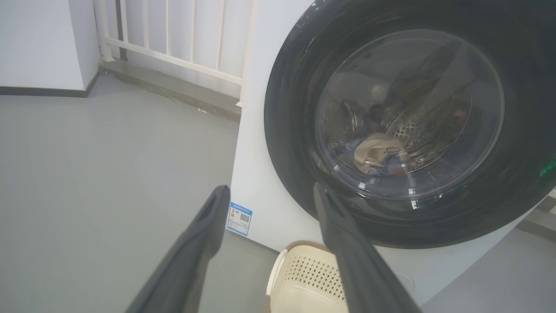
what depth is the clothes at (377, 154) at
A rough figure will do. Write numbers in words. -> Forty-nine centimetres.
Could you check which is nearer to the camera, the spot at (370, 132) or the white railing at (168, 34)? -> The spot at (370, 132).
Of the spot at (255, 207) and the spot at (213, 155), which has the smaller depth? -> The spot at (255, 207).
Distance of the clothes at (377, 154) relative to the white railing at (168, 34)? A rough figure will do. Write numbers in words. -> One hundred forty-eight centimetres.
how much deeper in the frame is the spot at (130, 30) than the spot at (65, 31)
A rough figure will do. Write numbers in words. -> Thirty-five centimetres.
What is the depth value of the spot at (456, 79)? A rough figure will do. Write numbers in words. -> Thirty-two centimetres.
